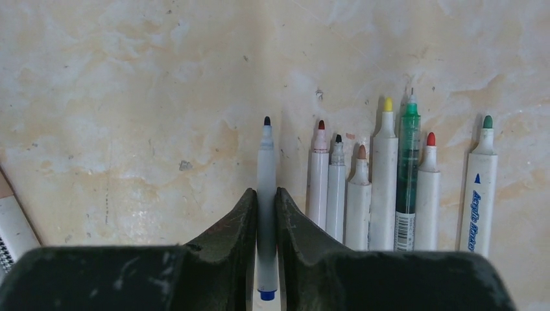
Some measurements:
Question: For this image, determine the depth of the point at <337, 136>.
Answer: Around 15.2 centimeters.

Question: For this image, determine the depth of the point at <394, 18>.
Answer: Around 14.6 centimeters.

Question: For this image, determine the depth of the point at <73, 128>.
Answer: Around 15.9 centimeters.

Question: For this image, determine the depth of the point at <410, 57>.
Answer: Around 14.7 centimeters.

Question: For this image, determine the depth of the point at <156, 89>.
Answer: Around 15.5 centimeters.

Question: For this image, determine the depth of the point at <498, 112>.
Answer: Around 14.8 centimeters.

